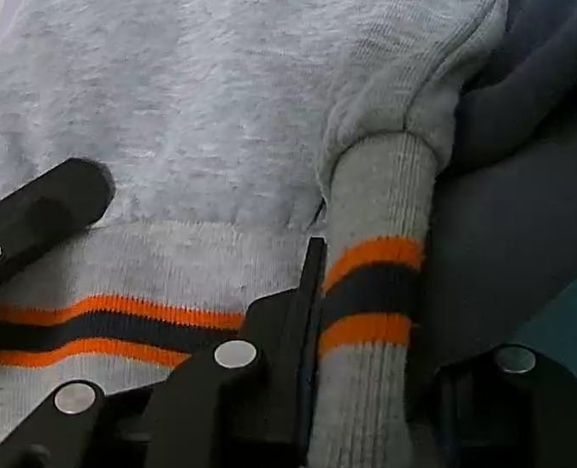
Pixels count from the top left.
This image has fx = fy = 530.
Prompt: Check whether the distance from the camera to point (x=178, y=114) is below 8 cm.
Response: No

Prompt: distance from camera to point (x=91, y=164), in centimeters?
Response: Somewhere near 13.4 cm.

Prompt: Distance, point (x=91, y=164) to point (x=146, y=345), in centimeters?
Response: I'd say 5.0 cm.

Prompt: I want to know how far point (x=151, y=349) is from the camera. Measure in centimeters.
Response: 11.8 cm from the camera.

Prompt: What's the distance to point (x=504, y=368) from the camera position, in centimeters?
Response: Around 7.2 cm.

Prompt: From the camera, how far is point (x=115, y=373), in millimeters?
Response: I'd say 121 mm.

